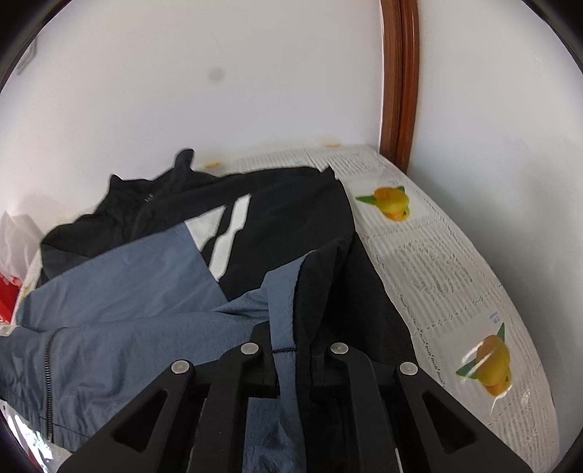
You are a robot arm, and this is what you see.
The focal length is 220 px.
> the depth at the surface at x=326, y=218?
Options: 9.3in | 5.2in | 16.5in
9.3in
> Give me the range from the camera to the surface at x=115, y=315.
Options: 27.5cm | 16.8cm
16.8cm
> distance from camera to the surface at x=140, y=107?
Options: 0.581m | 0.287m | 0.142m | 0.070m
0.287m
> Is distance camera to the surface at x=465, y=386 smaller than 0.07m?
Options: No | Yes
No
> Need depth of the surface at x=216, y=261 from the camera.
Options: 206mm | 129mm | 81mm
206mm
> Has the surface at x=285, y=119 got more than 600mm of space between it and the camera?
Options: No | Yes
No
